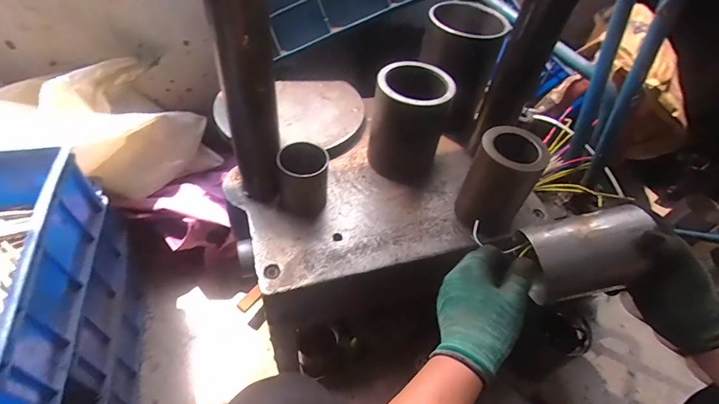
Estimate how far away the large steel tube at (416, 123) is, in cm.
59.8
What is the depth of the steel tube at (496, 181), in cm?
54.0
